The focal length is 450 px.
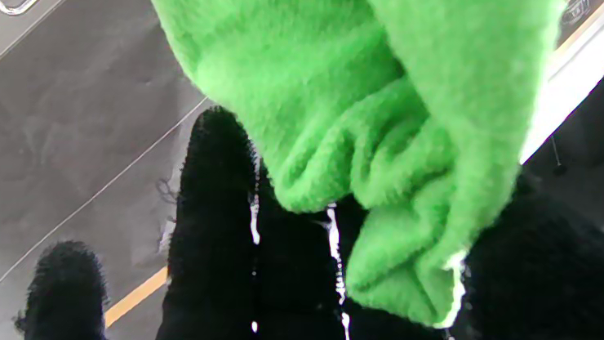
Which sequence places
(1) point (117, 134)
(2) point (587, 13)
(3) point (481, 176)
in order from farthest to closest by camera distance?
(2) point (587, 13) > (1) point (117, 134) > (3) point (481, 176)

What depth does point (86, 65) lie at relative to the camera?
1.531 feet

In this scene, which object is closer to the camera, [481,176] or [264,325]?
[481,176]

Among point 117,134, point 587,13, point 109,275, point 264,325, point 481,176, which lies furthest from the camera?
point 587,13

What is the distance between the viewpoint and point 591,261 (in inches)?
2.53

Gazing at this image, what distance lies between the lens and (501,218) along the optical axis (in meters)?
0.071

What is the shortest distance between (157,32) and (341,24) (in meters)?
0.455

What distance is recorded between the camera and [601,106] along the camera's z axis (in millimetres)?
2259

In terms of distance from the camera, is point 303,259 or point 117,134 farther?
point 117,134

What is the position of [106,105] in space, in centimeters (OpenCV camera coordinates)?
(-21.7, -7.2, 49.3)

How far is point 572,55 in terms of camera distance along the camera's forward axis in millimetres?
820

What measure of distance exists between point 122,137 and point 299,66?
0.488 metres

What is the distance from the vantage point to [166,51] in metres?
0.488

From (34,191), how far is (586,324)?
566 millimetres

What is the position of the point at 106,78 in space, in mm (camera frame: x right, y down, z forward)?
(-212, -100, 480)

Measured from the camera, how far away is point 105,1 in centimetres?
44.4

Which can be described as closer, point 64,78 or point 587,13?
point 64,78

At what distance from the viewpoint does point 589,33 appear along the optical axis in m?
0.819

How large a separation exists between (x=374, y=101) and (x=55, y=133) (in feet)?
1.655

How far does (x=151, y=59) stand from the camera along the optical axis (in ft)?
1.594

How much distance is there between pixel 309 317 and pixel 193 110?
1.515ft

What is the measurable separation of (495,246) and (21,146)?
0.534 metres

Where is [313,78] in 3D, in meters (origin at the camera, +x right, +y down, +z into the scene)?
(0.002, -0.015, 0.074)
